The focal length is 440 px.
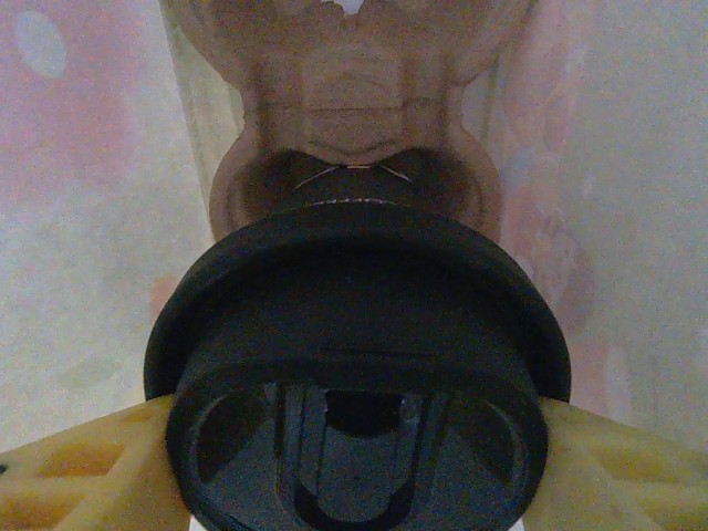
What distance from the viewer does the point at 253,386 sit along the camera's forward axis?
65mm

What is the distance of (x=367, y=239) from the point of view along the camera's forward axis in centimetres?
7.6

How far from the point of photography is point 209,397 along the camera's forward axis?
68 mm

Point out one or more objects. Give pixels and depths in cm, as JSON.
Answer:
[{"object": "takeout coffee", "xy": [354, 332], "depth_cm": 6.5}]

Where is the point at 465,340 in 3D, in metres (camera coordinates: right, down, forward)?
(0.018, 0.012, 0.069)

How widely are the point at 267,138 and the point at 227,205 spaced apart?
25 millimetres

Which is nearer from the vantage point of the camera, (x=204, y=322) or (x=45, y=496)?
(x=45, y=496)

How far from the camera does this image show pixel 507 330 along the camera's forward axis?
8.1 centimetres

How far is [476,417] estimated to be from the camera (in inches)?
2.80

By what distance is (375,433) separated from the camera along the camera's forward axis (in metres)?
0.074

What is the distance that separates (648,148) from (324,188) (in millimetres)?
140

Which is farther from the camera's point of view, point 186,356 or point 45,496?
point 186,356

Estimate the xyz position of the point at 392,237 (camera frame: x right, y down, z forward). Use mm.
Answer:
(7, -5, 75)

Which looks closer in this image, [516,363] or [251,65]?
[516,363]

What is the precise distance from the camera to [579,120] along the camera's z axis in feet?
0.563

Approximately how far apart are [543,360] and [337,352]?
0.155ft

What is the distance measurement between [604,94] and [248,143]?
13.6cm

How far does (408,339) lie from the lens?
65 millimetres
